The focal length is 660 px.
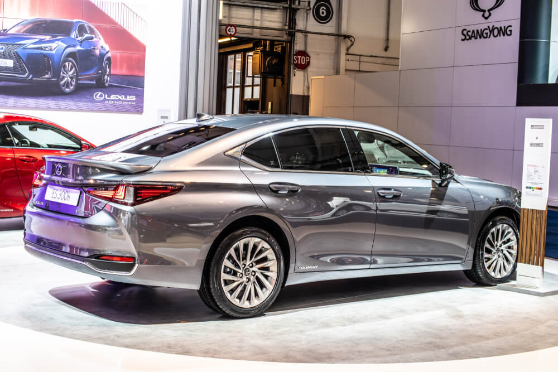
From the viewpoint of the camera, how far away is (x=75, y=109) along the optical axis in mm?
9172

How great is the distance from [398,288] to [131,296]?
235 cm

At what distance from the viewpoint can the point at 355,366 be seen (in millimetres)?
3664

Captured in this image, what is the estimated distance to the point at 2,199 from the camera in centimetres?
741

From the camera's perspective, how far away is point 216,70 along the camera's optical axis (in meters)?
10.5

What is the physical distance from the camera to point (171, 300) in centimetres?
498

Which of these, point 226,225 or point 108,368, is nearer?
point 108,368

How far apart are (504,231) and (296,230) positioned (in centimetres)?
248

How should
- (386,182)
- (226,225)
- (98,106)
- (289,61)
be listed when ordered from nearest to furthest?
(226,225)
(386,182)
(98,106)
(289,61)

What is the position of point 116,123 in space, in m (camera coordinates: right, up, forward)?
(-2.30, 0.88, 9.38)

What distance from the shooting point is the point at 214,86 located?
10.5m

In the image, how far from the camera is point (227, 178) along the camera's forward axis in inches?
173

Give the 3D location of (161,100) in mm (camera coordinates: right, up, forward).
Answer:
(-1700, 1236, 9609)

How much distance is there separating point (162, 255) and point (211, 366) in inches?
34.2

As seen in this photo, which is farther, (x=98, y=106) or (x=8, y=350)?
(x=98, y=106)

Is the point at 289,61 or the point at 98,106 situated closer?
the point at 98,106

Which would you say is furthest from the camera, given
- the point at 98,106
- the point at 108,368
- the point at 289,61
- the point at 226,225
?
the point at 289,61

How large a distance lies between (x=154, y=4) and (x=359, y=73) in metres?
11.6

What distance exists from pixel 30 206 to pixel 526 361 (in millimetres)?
3401

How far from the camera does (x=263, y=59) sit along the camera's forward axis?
790 inches

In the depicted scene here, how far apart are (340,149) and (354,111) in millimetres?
13855

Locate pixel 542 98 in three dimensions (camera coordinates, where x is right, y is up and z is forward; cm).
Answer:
(502, 167, 1265)

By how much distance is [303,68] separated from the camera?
20.2m
